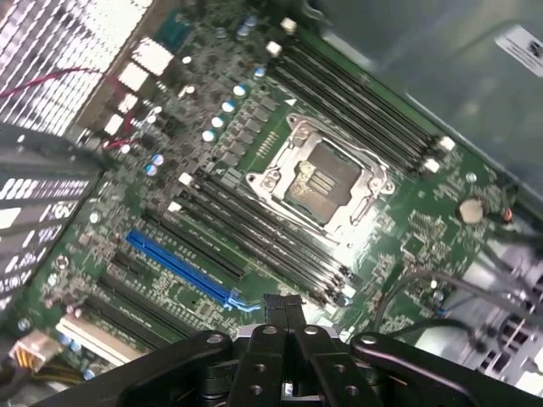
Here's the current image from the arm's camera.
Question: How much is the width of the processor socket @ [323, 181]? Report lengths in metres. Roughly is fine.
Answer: Around 0.08 metres, I'd say.

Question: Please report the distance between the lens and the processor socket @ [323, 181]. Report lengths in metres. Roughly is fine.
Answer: The camera is 0.26 metres from the processor socket @ [323, 181].

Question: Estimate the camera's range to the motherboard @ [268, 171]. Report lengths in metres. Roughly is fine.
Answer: About 0.26 metres.

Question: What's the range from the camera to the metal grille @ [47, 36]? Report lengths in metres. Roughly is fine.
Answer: Roughly 0.15 metres.

